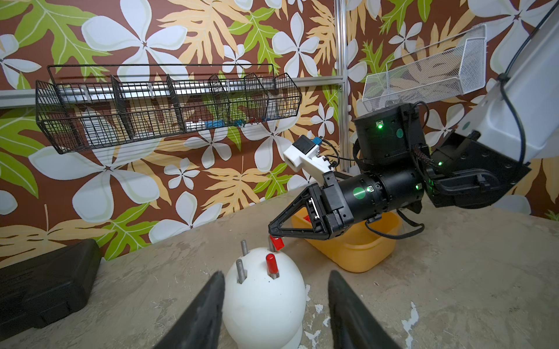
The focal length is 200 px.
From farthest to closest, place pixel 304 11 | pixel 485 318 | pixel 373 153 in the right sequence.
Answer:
pixel 304 11, pixel 485 318, pixel 373 153

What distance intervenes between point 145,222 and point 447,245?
758mm

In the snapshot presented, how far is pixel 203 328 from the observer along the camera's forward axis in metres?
0.069

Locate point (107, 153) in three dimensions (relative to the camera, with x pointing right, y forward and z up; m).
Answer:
(-0.439, 0.506, 0.042)

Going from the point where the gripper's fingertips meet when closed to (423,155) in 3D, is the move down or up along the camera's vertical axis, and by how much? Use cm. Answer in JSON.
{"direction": "up", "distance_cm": 6.8}

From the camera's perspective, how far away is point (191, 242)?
0.537 metres

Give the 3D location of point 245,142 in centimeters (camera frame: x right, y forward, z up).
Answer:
(-11.6, 70.0, 9.8)

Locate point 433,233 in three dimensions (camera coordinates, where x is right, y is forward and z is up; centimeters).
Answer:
(35.2, 44.1, -13.1)

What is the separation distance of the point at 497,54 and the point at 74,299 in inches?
41.15

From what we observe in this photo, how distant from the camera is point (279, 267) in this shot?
0.253 meters

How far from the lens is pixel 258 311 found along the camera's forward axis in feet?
0.732

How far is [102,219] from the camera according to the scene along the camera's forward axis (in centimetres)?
52.2

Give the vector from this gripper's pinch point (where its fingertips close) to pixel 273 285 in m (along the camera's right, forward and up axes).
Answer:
(-0.005, 0.140, -0.078)

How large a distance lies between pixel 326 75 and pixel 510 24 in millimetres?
516

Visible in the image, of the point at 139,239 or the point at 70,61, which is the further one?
the point at 139,239

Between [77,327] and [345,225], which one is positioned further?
[77,327]

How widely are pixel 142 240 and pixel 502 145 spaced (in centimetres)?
76.3

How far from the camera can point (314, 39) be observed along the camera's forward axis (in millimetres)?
783

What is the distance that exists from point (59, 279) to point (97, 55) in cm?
45.5

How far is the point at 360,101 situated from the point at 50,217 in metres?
1.050

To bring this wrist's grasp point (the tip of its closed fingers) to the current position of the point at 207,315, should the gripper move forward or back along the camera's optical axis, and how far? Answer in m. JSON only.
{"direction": "back", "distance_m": 0.023}

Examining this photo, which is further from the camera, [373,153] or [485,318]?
[485,318]

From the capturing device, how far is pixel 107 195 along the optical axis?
20.49 inches

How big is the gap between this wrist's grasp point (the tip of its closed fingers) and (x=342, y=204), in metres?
0.149

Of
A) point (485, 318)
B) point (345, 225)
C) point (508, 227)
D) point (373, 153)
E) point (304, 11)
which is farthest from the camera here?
point (304, 11)

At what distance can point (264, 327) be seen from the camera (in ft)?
0.729

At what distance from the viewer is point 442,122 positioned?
61.5cm
